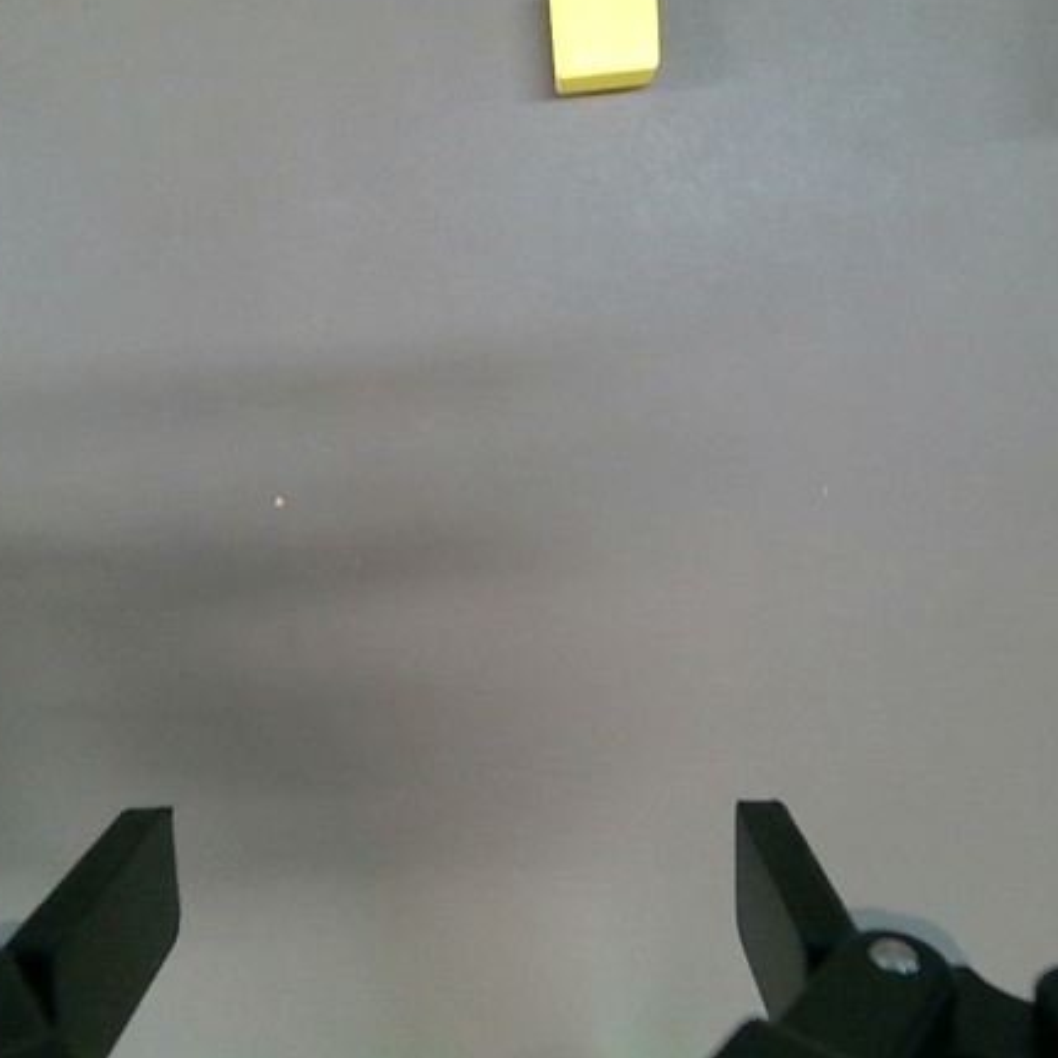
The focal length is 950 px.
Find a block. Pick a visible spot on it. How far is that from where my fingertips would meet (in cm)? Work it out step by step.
Where the fingertips would meet: at (456, 821), depth ≈ 16.4 cm
Block: at (605, 23), depth ≈ 44.1 cm
Ahead = object depth - fingertip depth = 44.1 - 16.4 = 27.7 cm
Right of the fingertips ≈ 5.1 cm
Down from the fingertips ≈ -27.1 cm
Straight-line distance = sqrt(ahead^2 + right^2 + down^2) = sqrt(27.7^2 + 5.1^2 + (-27.1)^2) = 39.1 cm
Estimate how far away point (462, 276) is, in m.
0.515
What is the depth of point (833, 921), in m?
0.115
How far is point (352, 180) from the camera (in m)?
0.506
